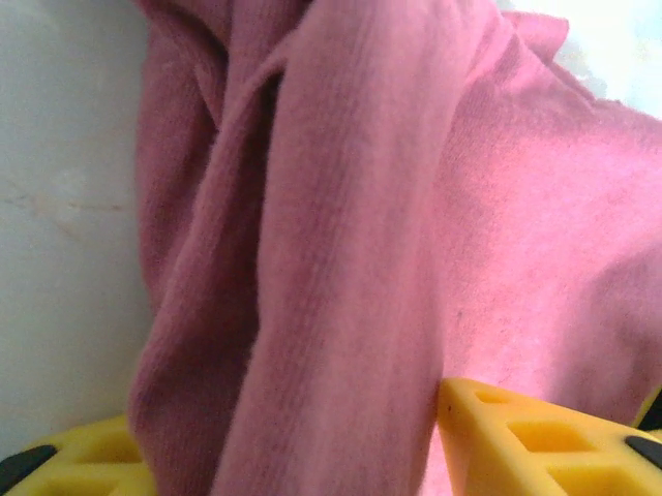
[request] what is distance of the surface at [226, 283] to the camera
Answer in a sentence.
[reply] It's 2.4 inches away.
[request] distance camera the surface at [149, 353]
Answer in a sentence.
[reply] That's 2.3 inches.
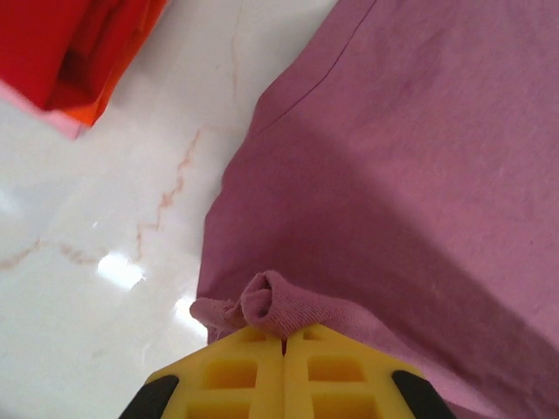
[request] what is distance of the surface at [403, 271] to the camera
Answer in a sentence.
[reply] It's 7.9 inches away.
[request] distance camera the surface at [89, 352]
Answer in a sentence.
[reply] That's 7.5 inches.
